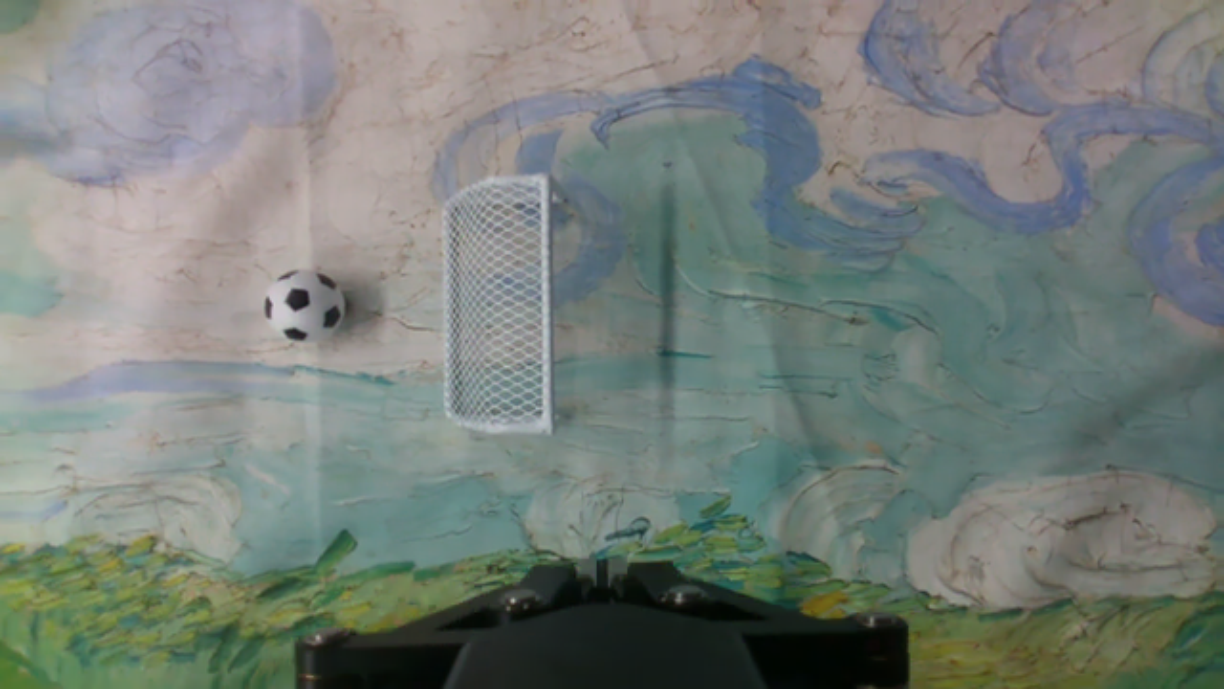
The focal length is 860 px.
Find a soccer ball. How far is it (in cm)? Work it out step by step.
Location: (303, 303)
Edge pixels: (304, 270), (304, 339)
Size in pixels = 339 − 270 = 69 px
Real size ≈ 3.2 cm
Distance = focal length × real size ÷ size in pixels = 860 × 3.2 ÷ 69 = 39.9 cm
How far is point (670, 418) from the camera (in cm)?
42.3
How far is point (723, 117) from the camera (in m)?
0.422
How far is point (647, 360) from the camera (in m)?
0.423
